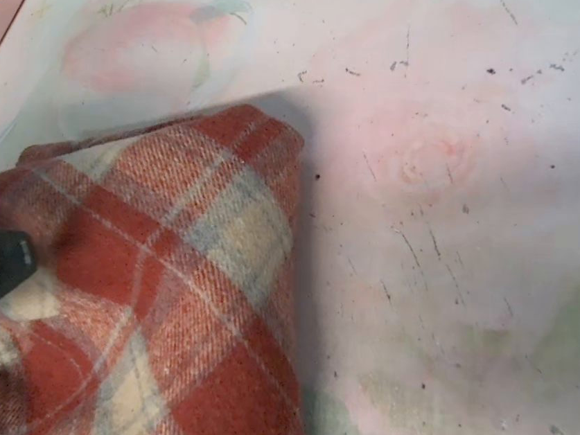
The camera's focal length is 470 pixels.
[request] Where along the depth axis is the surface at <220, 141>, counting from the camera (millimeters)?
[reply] I'd say 206 mm.
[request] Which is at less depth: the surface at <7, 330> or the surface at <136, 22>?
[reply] It's the surface at <7, 330>.
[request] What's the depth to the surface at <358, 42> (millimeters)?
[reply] The camera is 268 mm from the surface at <358, 42>.
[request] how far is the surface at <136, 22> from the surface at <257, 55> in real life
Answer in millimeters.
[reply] Close to 125 mm.
